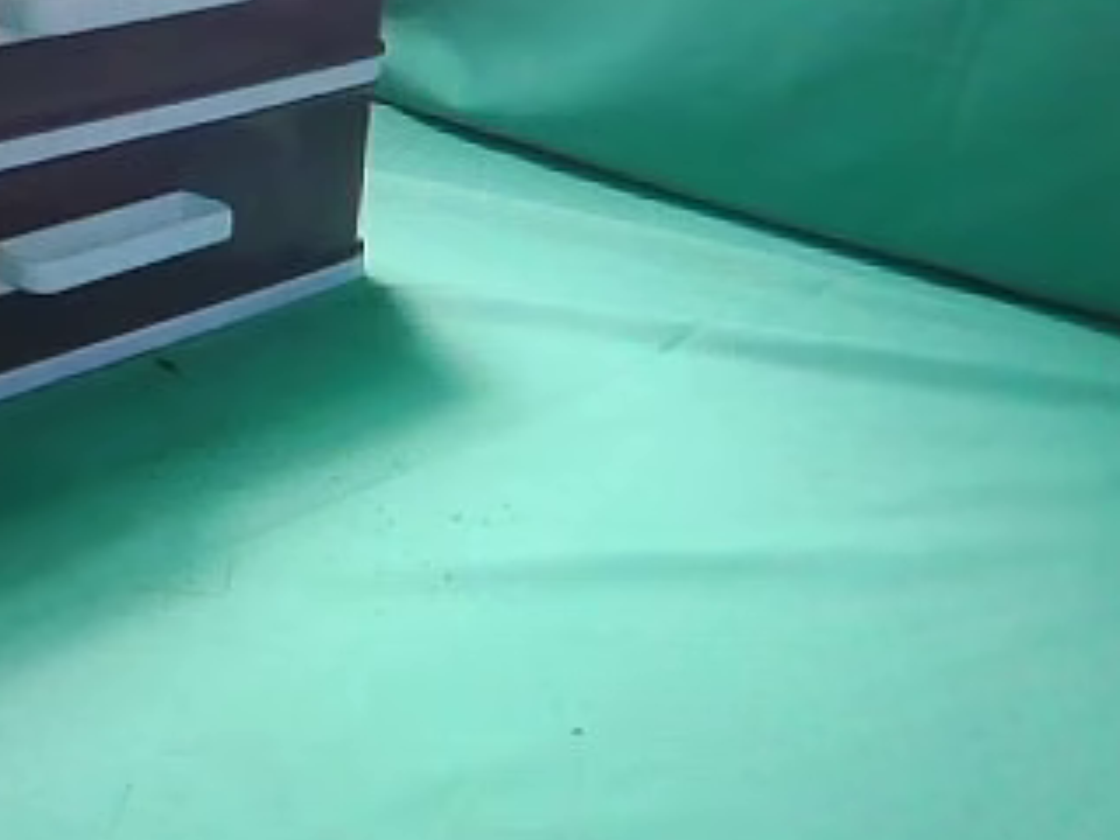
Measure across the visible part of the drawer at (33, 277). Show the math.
Real size: about 7.5 cm
Edges: (12, 173), (49, 354)
Size in the image = sqrt((49 - 12)^2 + (354 - 173)^2) = 185 px
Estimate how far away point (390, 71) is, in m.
1.021
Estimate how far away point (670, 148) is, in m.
0.903
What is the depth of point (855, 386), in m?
0.742
